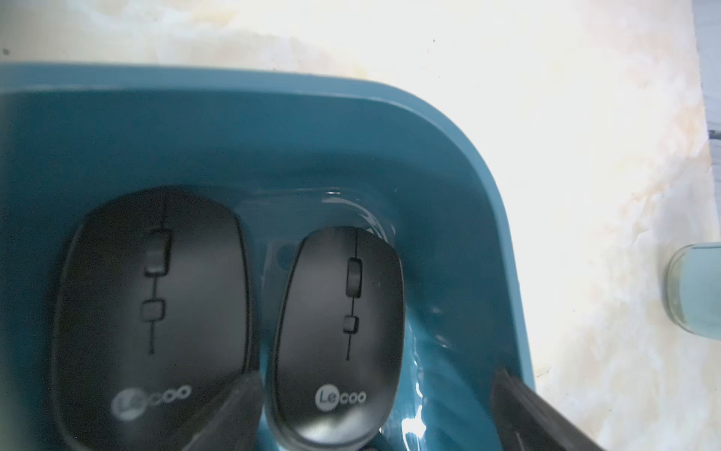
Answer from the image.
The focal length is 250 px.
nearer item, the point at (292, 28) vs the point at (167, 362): The point at (167, 362)
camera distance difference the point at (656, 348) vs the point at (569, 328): 35 millimeters
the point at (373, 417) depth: 97 millimeters
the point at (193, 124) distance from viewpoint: 70 millimeters
